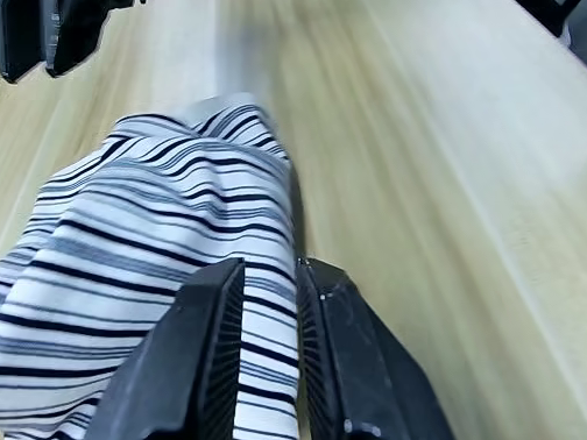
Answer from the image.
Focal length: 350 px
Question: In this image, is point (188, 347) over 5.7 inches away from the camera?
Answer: nope

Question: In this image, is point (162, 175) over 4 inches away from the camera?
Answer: yep

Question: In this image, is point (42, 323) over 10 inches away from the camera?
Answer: nope

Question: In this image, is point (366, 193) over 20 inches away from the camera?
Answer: nope

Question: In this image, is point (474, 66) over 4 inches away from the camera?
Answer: yep

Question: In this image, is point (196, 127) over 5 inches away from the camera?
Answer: yep

